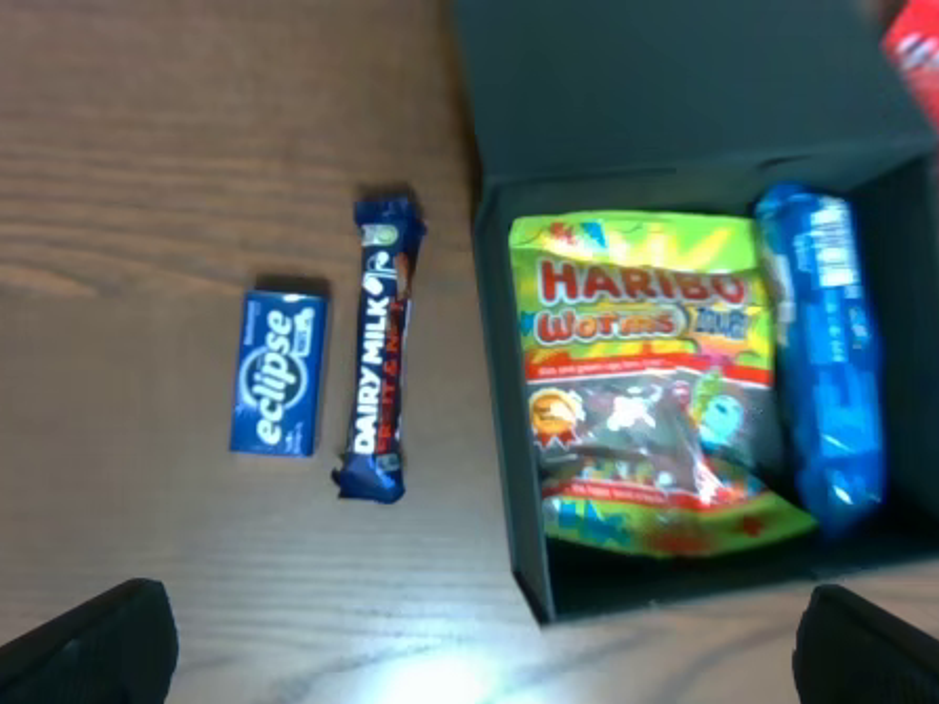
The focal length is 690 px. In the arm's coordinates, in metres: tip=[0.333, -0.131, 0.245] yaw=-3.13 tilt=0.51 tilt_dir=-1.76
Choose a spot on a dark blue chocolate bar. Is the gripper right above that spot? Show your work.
Dark blue chocolate bar: at (370, 475)
Spot straight below the gripper: (419, 464)
Gap right in the image ≈ -0.023 m
Gap up in the image ≈ -0.004 m
Image right, in the arm's axes = (cos(yaw), sin(yaw)) = (cos(-3.13), sin(-3.13)) = (-1.000, -0.012)
Image up, in the arm's axes = (-sin(yaw), cos(yaw)) = (0.012, -1.000)
Move = gap right * image right + gap up * image up = -0.023 * (-1.000, -0.012) + (-0.004) * (0.012, -1.000) = (0.023, 0.004) m
New position = tip + move = (0.333, -0.131) + (0.023, 0.004) = (0.356, -0.127) m
Length of the move = sqrt(0.023^2 + 0.004^2) = 0.023 m
Lined up (within 0.02 m)? 0.023 >= 0.02, so no
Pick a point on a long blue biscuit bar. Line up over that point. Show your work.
Long blue biscuit bar: at (826, 328)
Spot straight below the gripper: (419, 464)
Gap right in the image ≈ 0.191 m
Gap up in the image ≈ 0.069 m
Image right, in the arm's axes = (cos(yaw), sin(yaw)) = (cos(-3.13), sin(-3.13)) = (-1.000, -0.012)
Image up, in the arm's axes = (-sin(yaw), cos(yaw)) = (0.012, -1.000)
Move = gap right * image right + gap up * image up = 0.191 * (-1.000, -0.012) + 0.069 * (0.012, -1.000) = (-0.190, -0.071) m
New position = tip + move = (0.333, -0.131) + (-0.190, -0.071) = (0.143, -0.202) m
Length of the move = sqrt((-0.190)^2 + (-0.071)^2) = 0.203 m
Lined up before the move (within 0.02 m)? 0.203 >= 0.02, so no
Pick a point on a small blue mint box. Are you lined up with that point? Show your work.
Small blue mint box: at (276, 402)
Spot straight below the gripper: (419, 464)
Gap right in the image ≈ -0.069 m
Gap up in the image ≈ 0.030 m
Image right, in the arm's axes = (cos(yaw), sin(yaw)) = (cos(-3.13), sin(-3.13)) = (-1.000, -0.012)
Image up, in the arm's axes = (-sin(yaw), cos(yaw)) = (0.012, -1.000)
Move = gap right * image right + gap up * image up = -0.069 * (-1.000, -0.012) + 0.030 * (0.012, -1.000) = (0.069, -0.029) m
New position = tip + move = (0.333, -0.131) + (0.069, -0.029) = (0.402, -0.160) m
Length of the move = sqrt(0.069^2 + (-0.029)^2) = 0.075 m
Lined up (within 0.02 m)? 0.075 >= 0.02, so no
